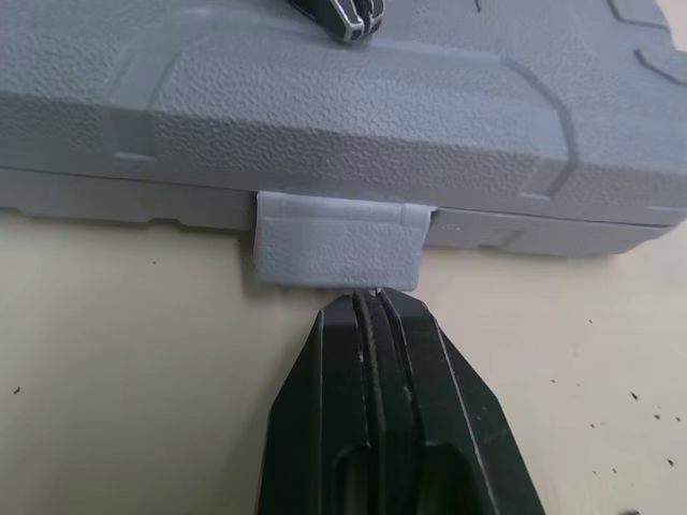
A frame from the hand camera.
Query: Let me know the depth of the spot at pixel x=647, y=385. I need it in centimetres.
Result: 11.1 centimetres
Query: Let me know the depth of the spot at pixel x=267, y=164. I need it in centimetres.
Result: 8.0 centimetres
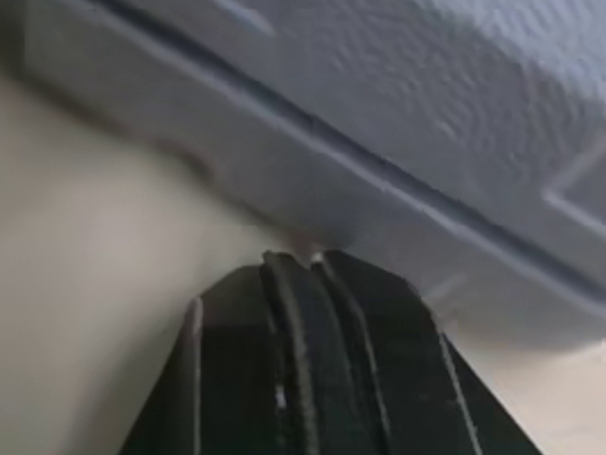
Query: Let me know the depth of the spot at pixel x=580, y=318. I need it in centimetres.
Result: 9.0 centimetres
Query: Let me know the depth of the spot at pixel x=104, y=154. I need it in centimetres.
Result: 9.6 centimetres
